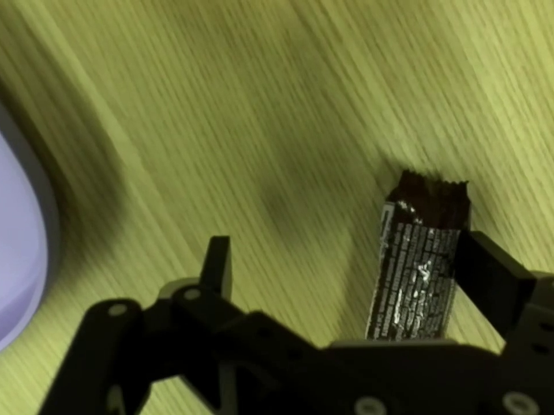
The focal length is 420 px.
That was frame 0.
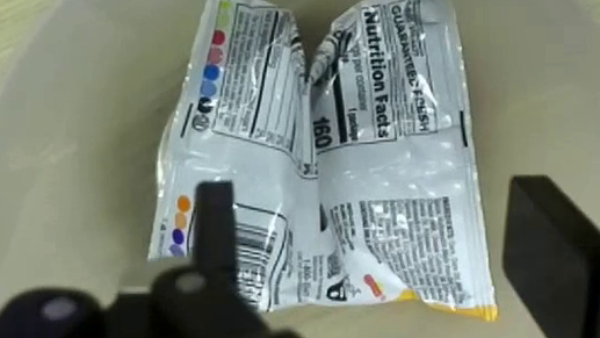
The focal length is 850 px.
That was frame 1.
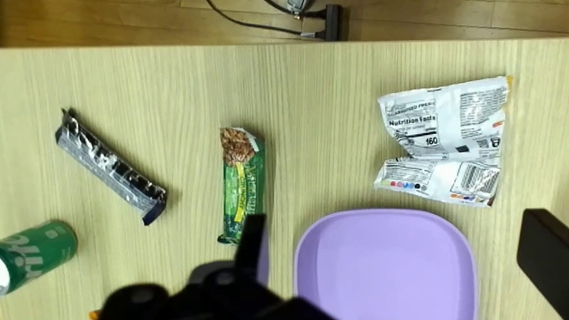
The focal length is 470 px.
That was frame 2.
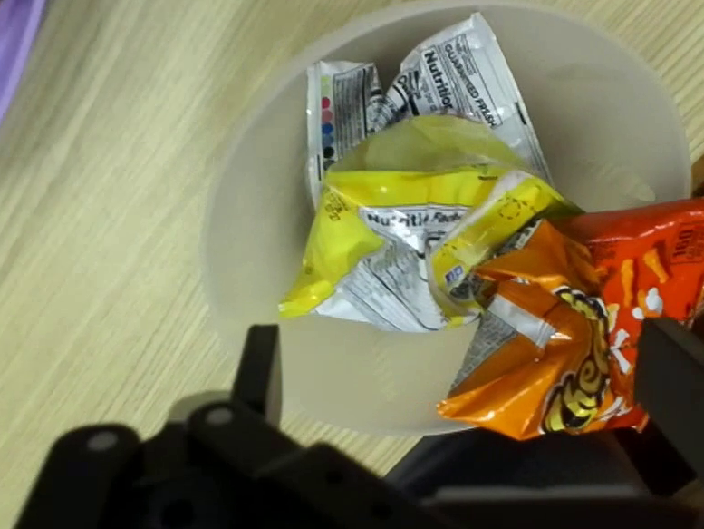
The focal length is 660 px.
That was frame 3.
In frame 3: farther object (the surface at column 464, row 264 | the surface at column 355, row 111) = surface at column 355, row 111
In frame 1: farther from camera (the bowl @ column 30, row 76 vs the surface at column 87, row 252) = surface at column 87, row 252
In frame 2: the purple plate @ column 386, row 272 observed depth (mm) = 494
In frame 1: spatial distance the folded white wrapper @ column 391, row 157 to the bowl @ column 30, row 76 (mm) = 125
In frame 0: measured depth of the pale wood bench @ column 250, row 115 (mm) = 173
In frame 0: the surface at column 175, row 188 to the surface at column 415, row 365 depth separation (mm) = 95
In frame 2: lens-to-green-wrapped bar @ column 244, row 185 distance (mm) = 492
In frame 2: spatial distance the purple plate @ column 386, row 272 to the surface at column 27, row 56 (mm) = 472
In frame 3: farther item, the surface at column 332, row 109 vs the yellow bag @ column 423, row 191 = surface at column 332, row 109
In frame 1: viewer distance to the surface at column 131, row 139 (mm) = 311
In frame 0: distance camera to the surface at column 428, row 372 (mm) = 86
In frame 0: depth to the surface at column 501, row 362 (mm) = 80
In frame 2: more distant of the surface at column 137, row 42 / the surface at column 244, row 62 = surface at column 137, row 42
